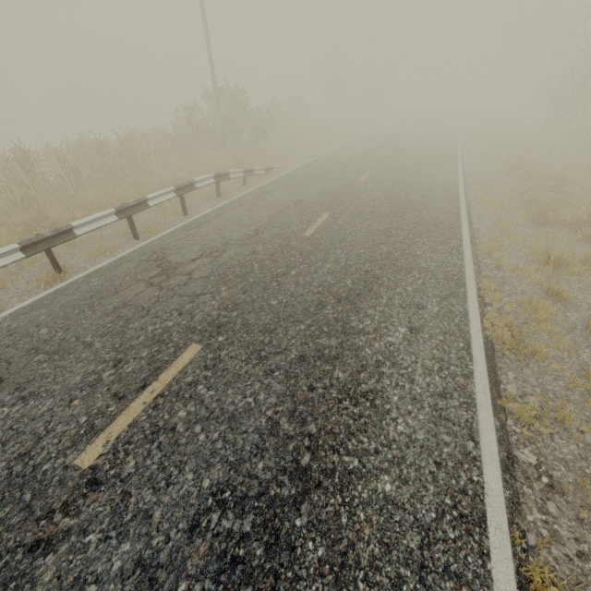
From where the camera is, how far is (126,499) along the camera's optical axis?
258 cm

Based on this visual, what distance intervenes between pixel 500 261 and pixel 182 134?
664 inches

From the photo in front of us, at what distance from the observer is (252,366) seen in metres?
3.81

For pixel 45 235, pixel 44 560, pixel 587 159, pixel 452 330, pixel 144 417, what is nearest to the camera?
pixel 44 560

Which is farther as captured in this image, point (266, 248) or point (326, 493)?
point (266, 248)

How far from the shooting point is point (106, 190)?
11445 millimetres

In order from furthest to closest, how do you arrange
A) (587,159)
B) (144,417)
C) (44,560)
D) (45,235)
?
(587,159), (45,235), (144,417), (44,560)

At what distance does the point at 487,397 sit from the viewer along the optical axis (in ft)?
11.6

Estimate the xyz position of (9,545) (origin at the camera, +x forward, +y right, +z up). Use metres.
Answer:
(2.31, -2.24, -1.96)

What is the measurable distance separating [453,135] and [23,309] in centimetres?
2840

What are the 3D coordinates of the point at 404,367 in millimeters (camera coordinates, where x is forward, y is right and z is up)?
(3844, 1411, -943)

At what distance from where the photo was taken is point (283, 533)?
7.86 ft

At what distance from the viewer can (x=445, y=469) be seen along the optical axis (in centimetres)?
284

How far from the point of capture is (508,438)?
127 inches

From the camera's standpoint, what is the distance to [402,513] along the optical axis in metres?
2.53

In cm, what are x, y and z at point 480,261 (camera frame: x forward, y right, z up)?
(656, 411, 75)

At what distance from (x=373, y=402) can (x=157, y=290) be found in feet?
13.5

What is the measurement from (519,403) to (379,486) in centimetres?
221

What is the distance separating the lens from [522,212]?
9219mm

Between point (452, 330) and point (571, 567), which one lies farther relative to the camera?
point (452, 330)

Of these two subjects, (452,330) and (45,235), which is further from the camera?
(45,235)
